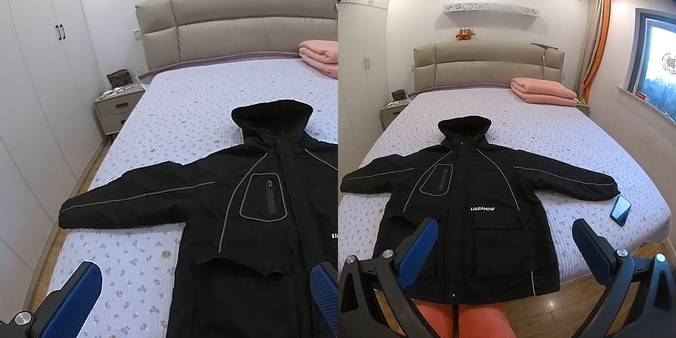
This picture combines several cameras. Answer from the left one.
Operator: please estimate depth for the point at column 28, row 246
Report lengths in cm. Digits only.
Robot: 109.6
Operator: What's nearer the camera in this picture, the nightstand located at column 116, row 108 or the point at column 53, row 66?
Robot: point at column 53, row 66
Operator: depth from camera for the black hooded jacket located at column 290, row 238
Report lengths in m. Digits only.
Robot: 0.429
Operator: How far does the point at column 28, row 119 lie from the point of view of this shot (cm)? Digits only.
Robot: 123.9
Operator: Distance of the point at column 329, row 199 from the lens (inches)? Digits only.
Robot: 19.1
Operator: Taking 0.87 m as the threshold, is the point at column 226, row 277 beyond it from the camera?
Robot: no
